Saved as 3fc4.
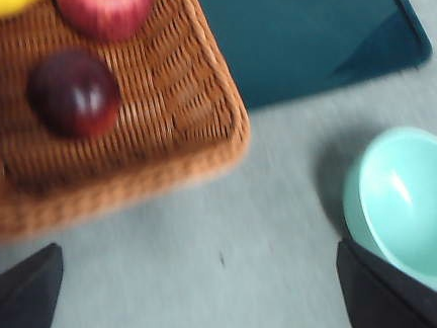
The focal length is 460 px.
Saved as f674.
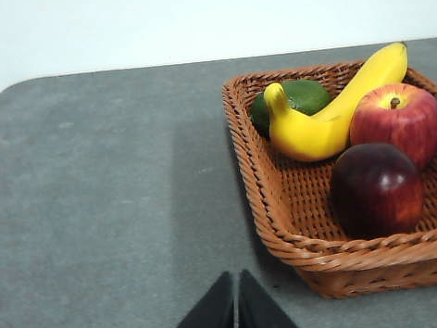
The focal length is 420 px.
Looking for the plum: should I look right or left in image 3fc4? left
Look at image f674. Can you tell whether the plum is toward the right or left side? right
